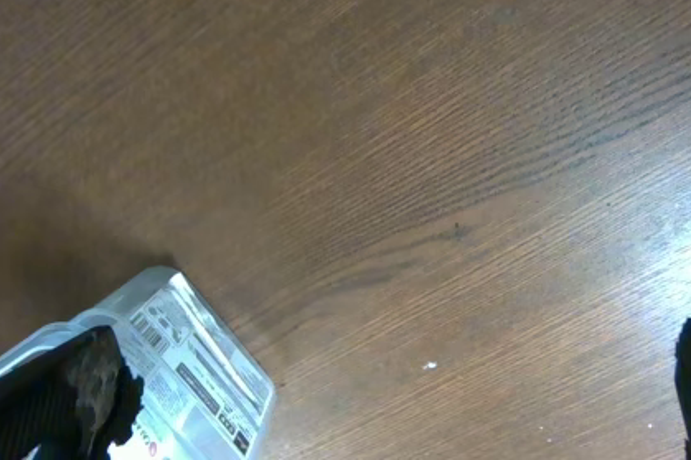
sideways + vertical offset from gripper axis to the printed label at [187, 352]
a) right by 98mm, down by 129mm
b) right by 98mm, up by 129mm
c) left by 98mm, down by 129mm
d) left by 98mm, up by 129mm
c
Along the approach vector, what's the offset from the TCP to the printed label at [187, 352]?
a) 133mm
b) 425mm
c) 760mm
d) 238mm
a
